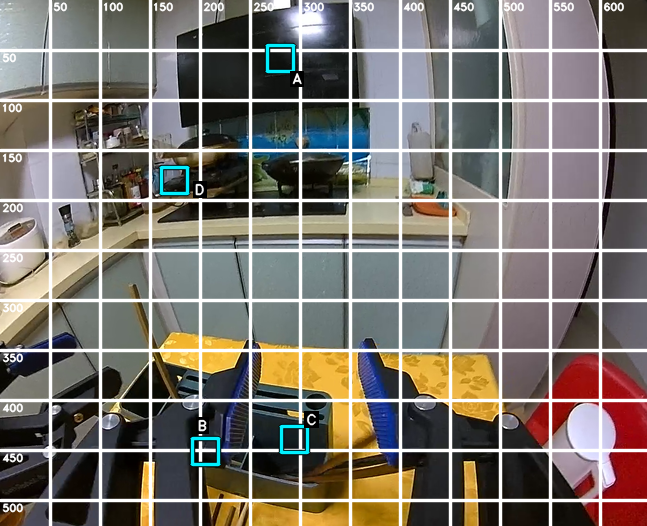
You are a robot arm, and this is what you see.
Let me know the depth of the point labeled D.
103.4 centimeters
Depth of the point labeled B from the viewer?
5.9 centimeters
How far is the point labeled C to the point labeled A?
131.7 centimeters
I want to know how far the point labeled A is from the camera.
101.4 centimeters
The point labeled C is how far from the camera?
23.5 centimeters
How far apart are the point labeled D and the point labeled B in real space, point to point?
119.4 centimeters
